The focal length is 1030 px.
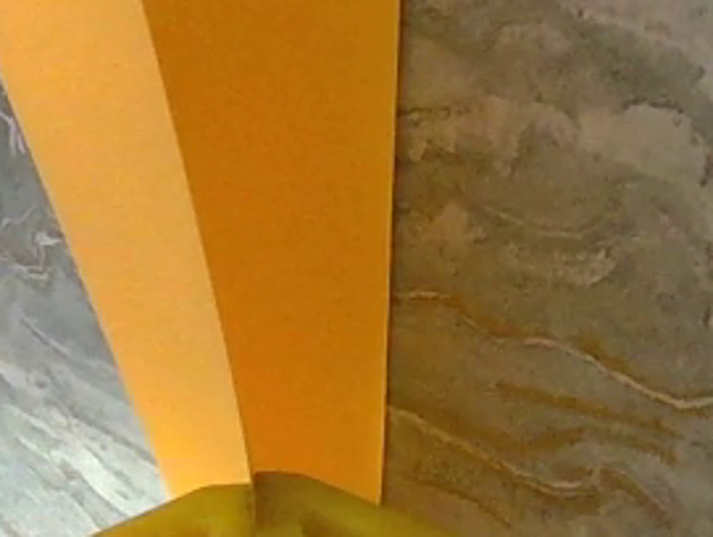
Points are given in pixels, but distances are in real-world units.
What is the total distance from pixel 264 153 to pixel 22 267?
0.122 m

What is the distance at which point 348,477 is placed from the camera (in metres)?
0.149

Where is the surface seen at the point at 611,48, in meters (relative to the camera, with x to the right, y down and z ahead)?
(0.023, -0.020, 0.092)

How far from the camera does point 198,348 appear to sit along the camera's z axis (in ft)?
0.546

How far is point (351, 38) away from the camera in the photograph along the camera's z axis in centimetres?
11.1

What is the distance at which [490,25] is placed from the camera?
0.331 feet

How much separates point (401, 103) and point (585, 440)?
42 mm

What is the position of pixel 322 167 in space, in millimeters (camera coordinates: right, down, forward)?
(-4, -12, 121)

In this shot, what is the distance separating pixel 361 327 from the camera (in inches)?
5.29

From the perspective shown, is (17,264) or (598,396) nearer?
(598,396)

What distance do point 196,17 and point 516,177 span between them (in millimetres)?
41

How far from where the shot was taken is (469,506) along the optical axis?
0.140m

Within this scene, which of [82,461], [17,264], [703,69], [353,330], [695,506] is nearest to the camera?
[703,69]

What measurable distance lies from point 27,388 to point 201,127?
0.515 ft

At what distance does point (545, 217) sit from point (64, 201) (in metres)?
0.105

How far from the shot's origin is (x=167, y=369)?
179 mm

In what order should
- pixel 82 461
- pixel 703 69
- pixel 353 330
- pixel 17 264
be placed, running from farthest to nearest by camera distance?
pixel 82 461 → pixel 17 264 → pixel 353 330 → pixel 703 69

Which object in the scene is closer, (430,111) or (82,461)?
(430,111)

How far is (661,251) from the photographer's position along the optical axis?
0.099 meters

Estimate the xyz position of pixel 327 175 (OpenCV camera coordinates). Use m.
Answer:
(-0.004, -0.011, 0.121)

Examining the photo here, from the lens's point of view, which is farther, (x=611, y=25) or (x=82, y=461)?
(x=82, y=461)

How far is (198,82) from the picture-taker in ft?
0.395

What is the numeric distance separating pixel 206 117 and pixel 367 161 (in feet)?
0.066
